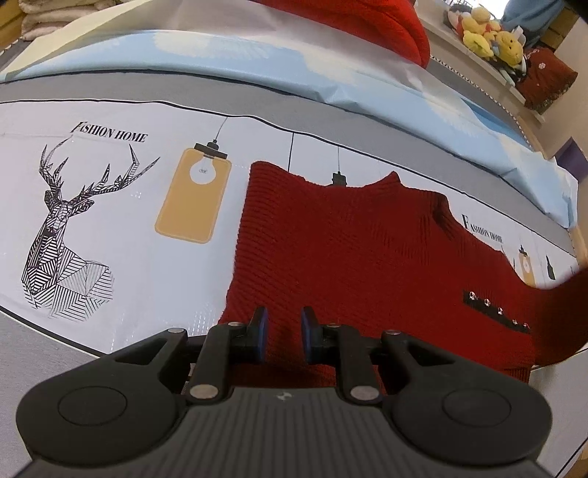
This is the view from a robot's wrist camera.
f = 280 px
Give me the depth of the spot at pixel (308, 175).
33.1 cm
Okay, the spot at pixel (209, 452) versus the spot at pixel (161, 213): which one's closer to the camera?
the spot at pixel (209, 452)
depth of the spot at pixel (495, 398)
4.7 cm
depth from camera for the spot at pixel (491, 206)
43.6 cm
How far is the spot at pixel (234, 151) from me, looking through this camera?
31.6 cm
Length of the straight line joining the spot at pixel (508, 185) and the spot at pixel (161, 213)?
73.7 cm
